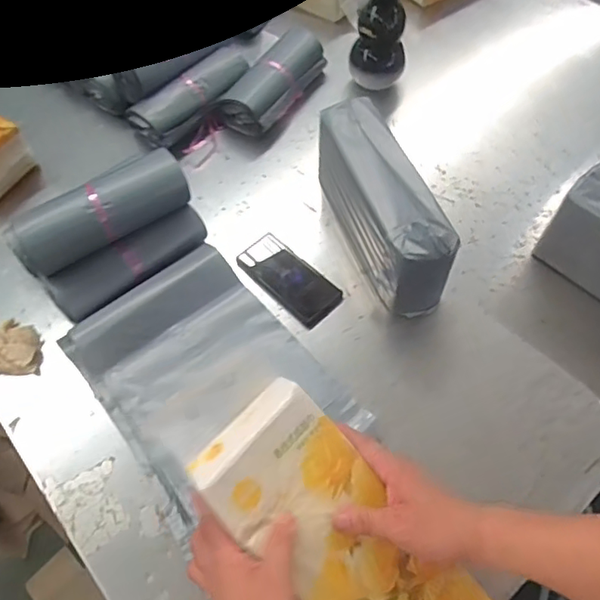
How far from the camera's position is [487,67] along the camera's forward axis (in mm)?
1082

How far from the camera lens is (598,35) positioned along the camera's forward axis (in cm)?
110.6

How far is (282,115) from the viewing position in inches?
38.50

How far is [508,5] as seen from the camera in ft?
3.938

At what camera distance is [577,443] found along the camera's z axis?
667mm

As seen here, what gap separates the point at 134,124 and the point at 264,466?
695mm

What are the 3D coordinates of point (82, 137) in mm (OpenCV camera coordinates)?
(-451, -337, 1094)

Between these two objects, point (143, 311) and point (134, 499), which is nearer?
point (134, 499)

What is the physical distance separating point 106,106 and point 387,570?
92.2 centimetres

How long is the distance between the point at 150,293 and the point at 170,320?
48mm

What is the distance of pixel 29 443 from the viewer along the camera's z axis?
2.268 feet

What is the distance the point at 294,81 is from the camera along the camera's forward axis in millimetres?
981

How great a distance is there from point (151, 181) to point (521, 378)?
1.880 feet

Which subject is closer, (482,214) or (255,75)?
(482,214)

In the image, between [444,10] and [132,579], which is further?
[444,10]

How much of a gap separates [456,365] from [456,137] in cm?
47.3

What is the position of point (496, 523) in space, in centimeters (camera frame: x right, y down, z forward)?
(16.1, 18.3, 43.0)

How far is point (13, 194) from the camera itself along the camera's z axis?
909mm

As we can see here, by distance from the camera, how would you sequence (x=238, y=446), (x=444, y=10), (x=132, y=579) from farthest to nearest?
(x=444, y=10)
(x=132, y=579)
(x=238, y=446)

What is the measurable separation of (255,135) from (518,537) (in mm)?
775

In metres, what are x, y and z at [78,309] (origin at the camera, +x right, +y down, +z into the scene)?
(-0.311, 0.013, 0.739)

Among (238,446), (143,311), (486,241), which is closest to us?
(238,446)

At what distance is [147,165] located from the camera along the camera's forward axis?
2.459 ft
